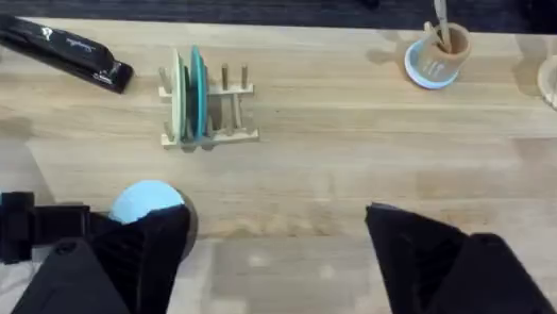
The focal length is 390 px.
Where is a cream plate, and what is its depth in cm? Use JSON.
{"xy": [176, 94], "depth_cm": 42.8}
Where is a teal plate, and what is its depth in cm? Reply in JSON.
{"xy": [198, 94], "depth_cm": 41.7}
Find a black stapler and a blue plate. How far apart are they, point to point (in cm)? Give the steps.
Black stapler: at (63, 48), depth ≈ 47.7 cm
Blue plate: at (144, 200), depth ≈ 48.9 cm
Difference across the image ≈ 21.0 cm
Depth difference = 48.9 - 47.7 = 1.2 cm
Straight-line distance = √(difference across the image² + depth difference²) = √(21.0² + 1.2²) = 21.0 cm
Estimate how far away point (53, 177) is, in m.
0.491
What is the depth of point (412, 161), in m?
0.549
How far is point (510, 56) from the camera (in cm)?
61.3
